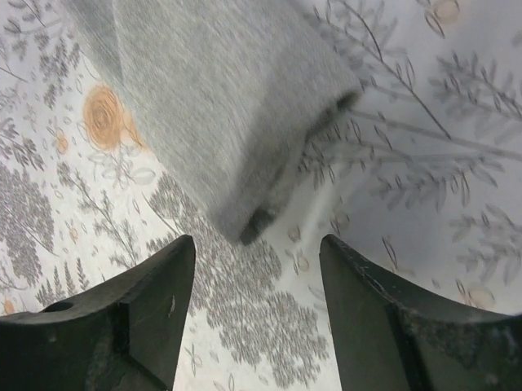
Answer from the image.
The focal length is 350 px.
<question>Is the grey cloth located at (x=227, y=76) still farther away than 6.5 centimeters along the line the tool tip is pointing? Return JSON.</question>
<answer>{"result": false}</answer>
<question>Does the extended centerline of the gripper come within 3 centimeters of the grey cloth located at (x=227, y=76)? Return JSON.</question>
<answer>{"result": false}</answer>
